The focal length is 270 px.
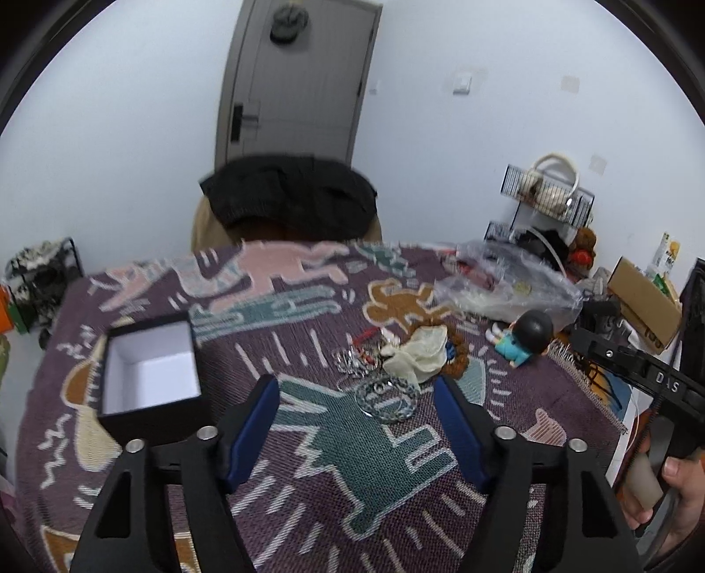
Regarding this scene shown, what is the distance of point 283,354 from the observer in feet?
1.000

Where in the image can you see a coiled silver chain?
(387, 400)

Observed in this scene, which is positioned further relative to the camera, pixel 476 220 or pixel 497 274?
pixel 476 220

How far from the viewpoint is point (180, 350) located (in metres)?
0.260

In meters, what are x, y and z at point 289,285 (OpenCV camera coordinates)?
(-0.104, -0.034, 0.423)

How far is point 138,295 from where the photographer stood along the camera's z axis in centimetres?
33.1

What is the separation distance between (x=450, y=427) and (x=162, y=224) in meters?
1.780

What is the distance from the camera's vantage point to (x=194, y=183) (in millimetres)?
1263

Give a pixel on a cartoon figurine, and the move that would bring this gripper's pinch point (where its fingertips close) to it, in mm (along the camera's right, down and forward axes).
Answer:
(524, 339), offset (234, 10, 190)

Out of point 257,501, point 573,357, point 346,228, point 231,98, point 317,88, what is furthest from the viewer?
point 317,88

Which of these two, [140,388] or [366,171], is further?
[366,171]

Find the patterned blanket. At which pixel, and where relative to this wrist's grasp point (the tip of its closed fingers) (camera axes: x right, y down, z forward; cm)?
(308, 440), offset (-4.2, 8.7, 9.3)

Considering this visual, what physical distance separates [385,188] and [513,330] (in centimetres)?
127.5

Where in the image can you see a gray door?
[300,75]

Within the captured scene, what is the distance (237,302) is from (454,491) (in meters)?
0.357

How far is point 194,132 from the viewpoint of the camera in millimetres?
1083

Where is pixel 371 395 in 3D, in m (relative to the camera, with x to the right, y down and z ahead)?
(0.018, 0.095, 0.280)

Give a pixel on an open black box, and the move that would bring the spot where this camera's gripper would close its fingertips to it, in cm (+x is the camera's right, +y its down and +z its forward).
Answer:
[152,381], offset (-21.8, 4.6, 9.5)

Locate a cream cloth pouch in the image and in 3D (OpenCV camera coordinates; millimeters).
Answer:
[418,356], at (69, 54, 284)

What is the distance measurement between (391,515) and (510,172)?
85.3 centimetres

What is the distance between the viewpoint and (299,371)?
29.0cm

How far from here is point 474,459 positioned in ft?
0.223

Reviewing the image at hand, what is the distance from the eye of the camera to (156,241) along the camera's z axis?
132.1 centimetres
